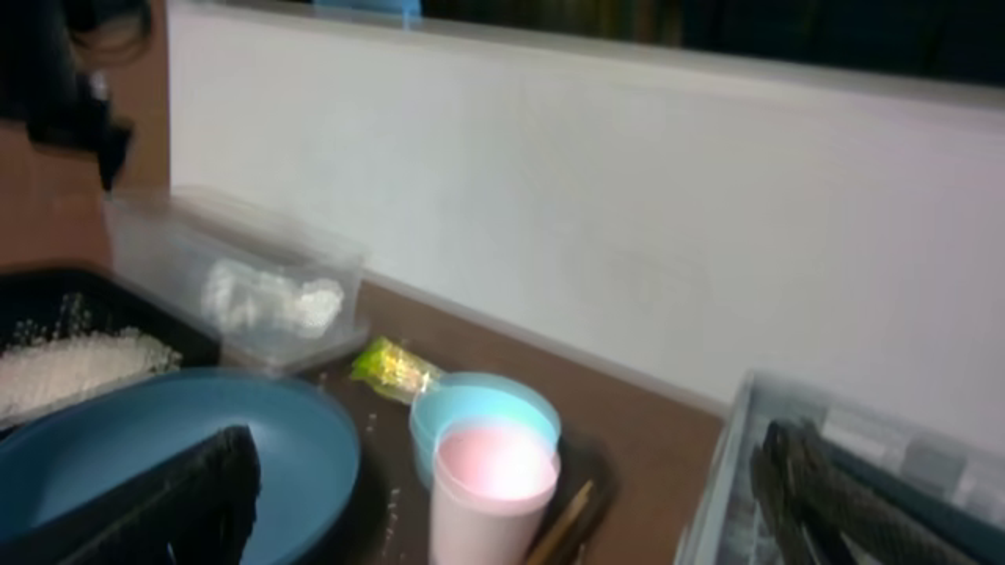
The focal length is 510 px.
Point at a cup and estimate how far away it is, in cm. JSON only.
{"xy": [497, 460], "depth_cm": 33.4}
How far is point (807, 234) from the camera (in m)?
0.527
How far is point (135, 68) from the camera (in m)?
0.886
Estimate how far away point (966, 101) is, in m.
0.460
